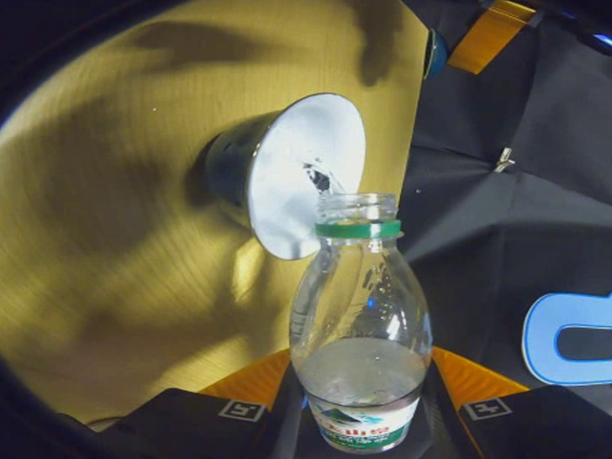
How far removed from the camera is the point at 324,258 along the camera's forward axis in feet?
0.34

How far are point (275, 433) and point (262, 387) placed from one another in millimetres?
32

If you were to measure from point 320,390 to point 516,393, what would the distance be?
0.08 metres

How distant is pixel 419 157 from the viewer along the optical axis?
652 mm

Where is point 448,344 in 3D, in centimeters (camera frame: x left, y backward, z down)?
(-26.5, -41.8, 25.1)

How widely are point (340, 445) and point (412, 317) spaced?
0.347 feet

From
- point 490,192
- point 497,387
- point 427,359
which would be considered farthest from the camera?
point 490,192

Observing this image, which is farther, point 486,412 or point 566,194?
point 566,194

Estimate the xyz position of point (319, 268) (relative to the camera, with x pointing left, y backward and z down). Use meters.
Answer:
(-0.005, -0.103, 0.017)

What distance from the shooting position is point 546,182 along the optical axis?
16.61 inches

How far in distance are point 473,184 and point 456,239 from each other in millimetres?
164

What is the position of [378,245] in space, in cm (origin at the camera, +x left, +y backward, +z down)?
(-2.7, -9.6, 0.7)

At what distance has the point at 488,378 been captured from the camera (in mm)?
75

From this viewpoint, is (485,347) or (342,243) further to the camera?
(485,347)

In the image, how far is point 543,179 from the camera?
428 mm

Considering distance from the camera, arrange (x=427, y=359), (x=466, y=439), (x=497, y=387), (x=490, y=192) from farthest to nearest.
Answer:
(x=490, y=192)
(x=427, y=359)
(x=497, y=387)
(x=466, y=439)

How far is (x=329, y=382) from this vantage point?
0.303 ft

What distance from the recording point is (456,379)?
81 mm

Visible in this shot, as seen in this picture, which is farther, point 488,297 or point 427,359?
point 488,297

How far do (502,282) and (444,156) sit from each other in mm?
393

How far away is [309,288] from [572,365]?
0.57 metres

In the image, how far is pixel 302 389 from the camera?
10.3 centimetres

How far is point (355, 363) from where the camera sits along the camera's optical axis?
9.0 centimetres
